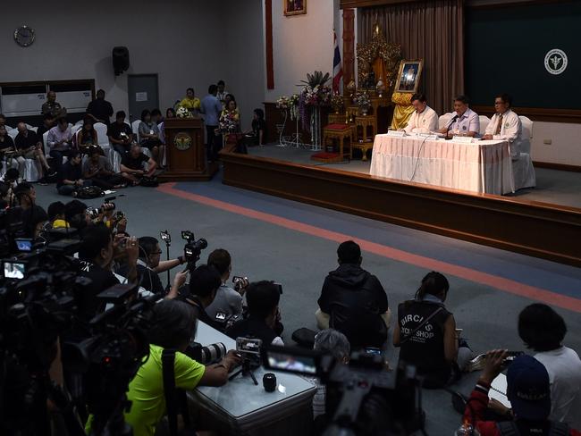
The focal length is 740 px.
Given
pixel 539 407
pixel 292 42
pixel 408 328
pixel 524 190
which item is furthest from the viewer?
pixel 292 42

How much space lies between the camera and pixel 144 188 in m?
11.0

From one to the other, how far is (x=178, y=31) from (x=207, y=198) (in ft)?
20.2

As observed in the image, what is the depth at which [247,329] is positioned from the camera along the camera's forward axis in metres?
3.79

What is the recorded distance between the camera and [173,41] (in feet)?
49.1

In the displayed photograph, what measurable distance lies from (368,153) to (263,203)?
84.4 inches

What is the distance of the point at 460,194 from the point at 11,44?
9091 millimetres

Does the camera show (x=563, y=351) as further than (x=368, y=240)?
No

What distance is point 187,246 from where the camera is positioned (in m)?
4.45

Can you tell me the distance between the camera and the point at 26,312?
220 centimetres

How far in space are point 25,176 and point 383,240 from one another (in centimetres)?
646

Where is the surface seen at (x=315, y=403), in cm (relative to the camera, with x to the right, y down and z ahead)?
(11, 86, 345)

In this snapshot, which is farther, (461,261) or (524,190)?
(524,190)

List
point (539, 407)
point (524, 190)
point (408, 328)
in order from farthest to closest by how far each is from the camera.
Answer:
point (524, 190), point (408, 328), point (539, 407)

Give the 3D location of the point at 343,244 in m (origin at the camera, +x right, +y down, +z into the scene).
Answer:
(0.34, 0.17, 4.80)

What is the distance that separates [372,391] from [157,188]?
9.53 metres

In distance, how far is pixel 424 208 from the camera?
8016 mm

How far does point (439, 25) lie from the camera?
10.6 m

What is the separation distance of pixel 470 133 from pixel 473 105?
2168 millimetres

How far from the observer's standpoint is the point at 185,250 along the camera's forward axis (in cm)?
451

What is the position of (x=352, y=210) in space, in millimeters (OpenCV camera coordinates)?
(748, -91, 8906)

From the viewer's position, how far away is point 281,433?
9.91 feet
